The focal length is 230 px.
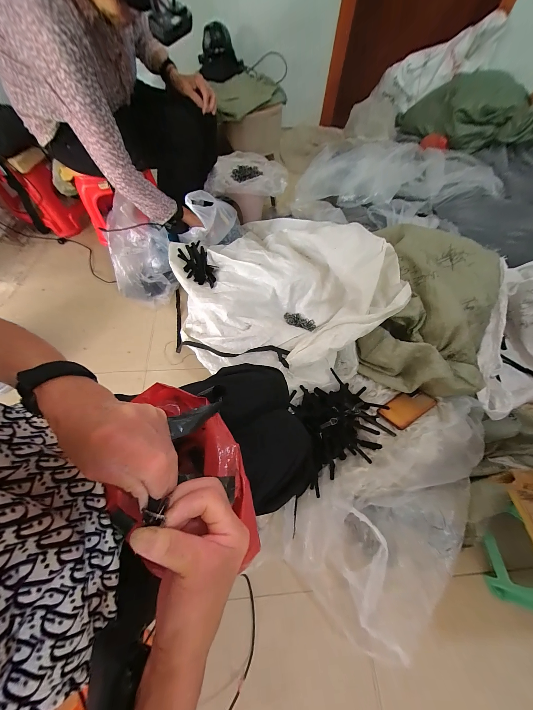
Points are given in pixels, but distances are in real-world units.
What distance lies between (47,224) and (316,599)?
5.418ft

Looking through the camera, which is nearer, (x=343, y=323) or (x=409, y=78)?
(x=343, y=323)

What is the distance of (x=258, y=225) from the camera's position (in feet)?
3.44

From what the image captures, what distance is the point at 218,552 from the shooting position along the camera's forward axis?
16.8 cm

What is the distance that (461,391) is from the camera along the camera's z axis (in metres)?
0.60

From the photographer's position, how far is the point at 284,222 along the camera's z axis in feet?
3.30

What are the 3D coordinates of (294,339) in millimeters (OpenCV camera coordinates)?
(82, -46, 690)

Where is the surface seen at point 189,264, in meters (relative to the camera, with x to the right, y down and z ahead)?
(-0.267, -0.314, 0.817)

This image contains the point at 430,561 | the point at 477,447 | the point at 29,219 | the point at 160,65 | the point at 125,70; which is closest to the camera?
the point at 430,561

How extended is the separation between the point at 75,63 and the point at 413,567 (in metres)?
1.35

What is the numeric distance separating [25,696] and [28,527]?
15.0cm

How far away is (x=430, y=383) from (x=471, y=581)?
0.50 metres

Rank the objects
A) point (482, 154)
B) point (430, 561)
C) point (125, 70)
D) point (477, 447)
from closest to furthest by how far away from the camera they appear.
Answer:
point (430, 561)
point (477, 447)
point (125, 70)
point (482, 154)

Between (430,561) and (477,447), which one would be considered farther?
(477,447)

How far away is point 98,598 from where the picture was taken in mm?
271

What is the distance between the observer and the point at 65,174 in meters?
0.87

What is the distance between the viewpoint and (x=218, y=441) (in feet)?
0.89

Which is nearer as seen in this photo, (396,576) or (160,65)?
(396,576)

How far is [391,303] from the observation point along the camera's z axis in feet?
2.08

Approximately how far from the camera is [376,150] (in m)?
1.07

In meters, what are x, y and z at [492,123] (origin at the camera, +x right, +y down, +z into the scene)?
(1.176, -1.205, 1.219)

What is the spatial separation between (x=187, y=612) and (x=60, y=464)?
0.21 m

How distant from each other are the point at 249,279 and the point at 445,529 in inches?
32.45
